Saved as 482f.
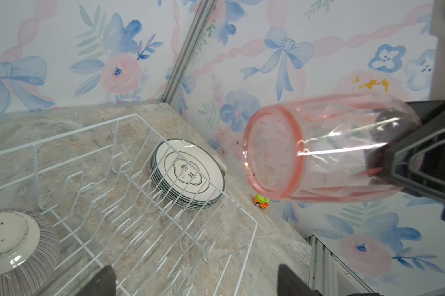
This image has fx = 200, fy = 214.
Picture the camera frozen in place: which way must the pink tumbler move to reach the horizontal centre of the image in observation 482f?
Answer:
left
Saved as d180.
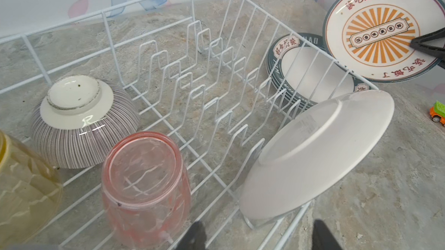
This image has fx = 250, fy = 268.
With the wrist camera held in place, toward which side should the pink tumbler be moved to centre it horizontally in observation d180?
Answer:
right
